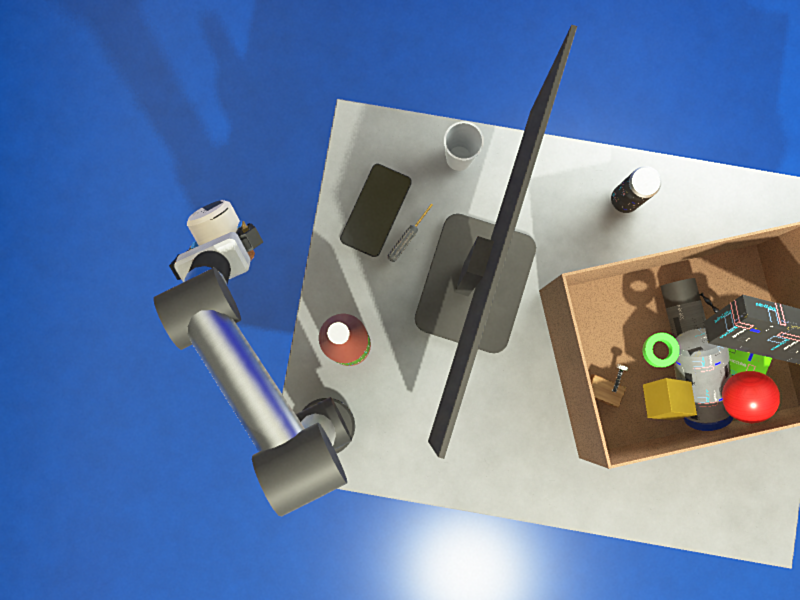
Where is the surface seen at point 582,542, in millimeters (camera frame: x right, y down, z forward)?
(450, 598, 2200)

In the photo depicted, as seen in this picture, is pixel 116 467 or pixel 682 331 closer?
pixel 682 331

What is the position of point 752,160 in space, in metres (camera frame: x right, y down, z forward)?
(0.909, -0.360, 2.301)

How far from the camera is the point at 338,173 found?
159.8cm

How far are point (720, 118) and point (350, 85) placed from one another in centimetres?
96.3

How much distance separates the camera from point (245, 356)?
104.2cm

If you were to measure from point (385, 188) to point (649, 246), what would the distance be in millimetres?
481

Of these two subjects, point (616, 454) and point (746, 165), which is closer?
point (616, 454)

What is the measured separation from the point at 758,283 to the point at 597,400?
35.5cm

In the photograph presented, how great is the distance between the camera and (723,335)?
1321mm

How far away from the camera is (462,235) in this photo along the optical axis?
5.175ft

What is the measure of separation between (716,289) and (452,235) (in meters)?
0.476

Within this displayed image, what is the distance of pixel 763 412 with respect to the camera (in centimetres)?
134.9

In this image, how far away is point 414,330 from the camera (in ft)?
5.150

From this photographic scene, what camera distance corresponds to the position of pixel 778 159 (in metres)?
2.302

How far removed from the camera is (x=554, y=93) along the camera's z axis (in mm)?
1121

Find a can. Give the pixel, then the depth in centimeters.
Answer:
(636, 189), 146.1 centimeters

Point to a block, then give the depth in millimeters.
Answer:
[606,390], 1526 millimeters

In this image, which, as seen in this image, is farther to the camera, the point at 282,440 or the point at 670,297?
the point at 670,297
